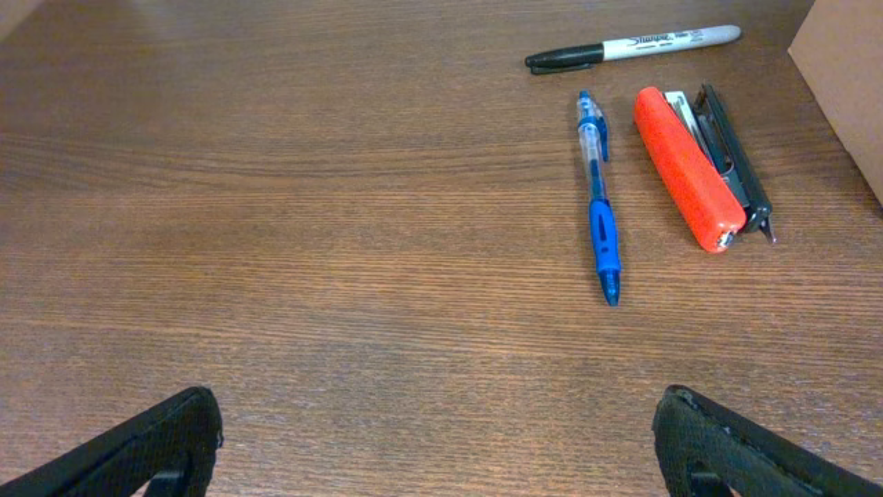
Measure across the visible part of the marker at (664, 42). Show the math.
Actual size: about 13.6 cm
Opposite edges: (528, 66), (740, 29)
Size in pixels = sqrt((740 - 528)^2 + (66 - 29)^2) = 215 px
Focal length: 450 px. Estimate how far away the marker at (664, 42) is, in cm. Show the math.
Depth = focal length * actual size / size in pixels = 450 * 13.6 / 215 = 28.5 cm
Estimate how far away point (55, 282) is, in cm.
27.1
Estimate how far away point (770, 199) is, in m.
0.227
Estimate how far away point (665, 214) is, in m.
0.231
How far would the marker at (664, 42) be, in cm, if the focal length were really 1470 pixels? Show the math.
Depth = focal length * actual size / size in pixels = 1470 * 13.6 / 215 = 93.0 cm
